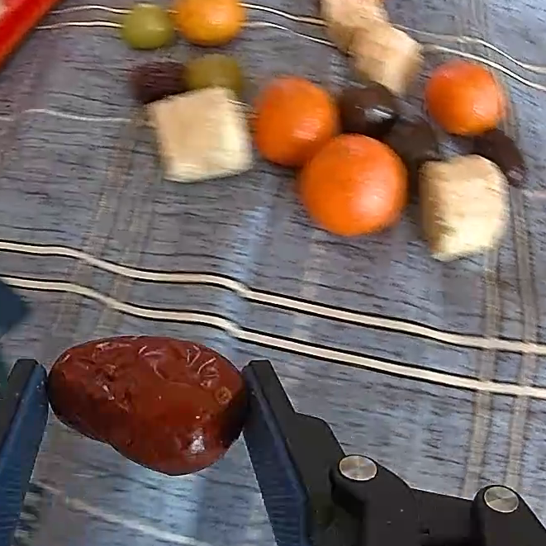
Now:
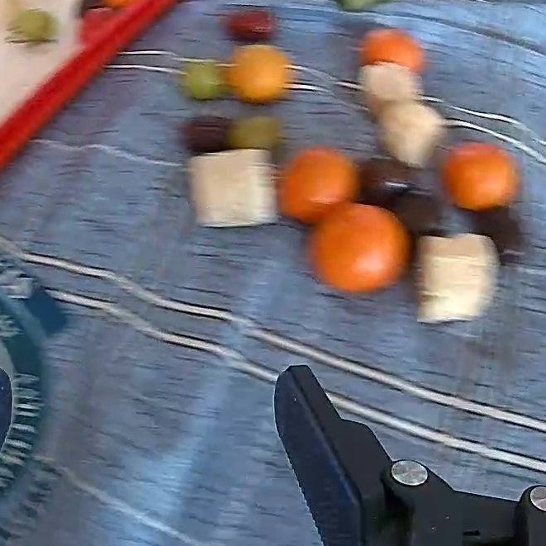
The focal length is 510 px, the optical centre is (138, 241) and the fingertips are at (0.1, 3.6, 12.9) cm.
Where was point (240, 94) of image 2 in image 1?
[190, 37]
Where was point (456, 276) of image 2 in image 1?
[468, 203]
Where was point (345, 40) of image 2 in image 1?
out of view
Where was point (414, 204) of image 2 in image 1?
[405, 132]
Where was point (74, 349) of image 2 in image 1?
[38, 342]
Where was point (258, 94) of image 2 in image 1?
[211, 35]
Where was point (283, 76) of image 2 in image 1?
[236, 14]
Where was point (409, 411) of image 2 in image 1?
[436, 360]
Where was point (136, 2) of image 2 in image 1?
out of view
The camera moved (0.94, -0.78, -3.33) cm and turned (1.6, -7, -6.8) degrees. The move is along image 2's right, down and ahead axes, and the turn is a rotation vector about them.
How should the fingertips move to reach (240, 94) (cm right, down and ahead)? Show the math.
Same point in image 1: (190, 37)
Lens distortion: significant, but it mostly cancels in the depth
With the camera's turn undone = (190, 37) rotated by (-1.6, 7, 6.8) degrees = (277, 60)
Shift in x = 277 − 240 = 37 px
Pixels from centre = 277 − 138 = 139 px
Depth = (focal length × move right − pixels from centre × move ahead) / shift = (510 × 0.94 − 139 × (-3.33)) / 37 = (479.4 − (-462.87)) / 37 = 942.27 / 37 = 25.5 cm
Right of the camera ≈ 5.3 cm
Down from the camera ≈ -7.7 cm
Offset = (right, down, depth) − fingertips = (5.3, -7.7, 25.5) − (0.1, 3.6, 12.9) = (5.2, -11.3, 12.6) cm
Between the fingers? no
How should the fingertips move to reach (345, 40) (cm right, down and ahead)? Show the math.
Same point in image 1: out of view, so can't triangulate
Estimated depth ≈ 27.4 cm
Right of the camera ≈ 12.6 cm
Down from the camera ≈ -12.3 cm
Offset = (right, down, depth) − fingertips = (12.6, -12.3, 27.4) − (0.1, 3.6, 12.9) = (12.5, -15.9, 14.5) cm
Between the fingers? no
